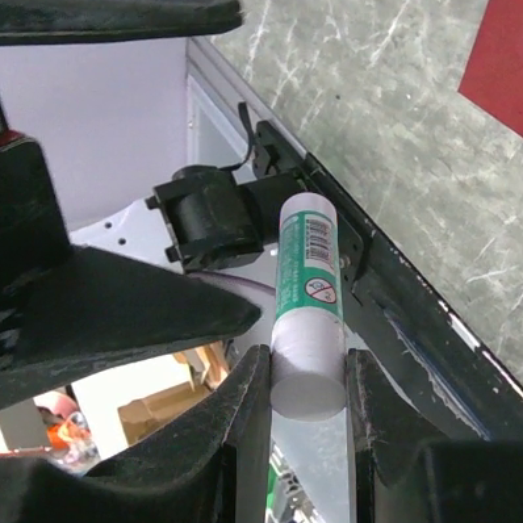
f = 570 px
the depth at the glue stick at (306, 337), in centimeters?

14.1

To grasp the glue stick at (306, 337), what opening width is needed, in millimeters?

17

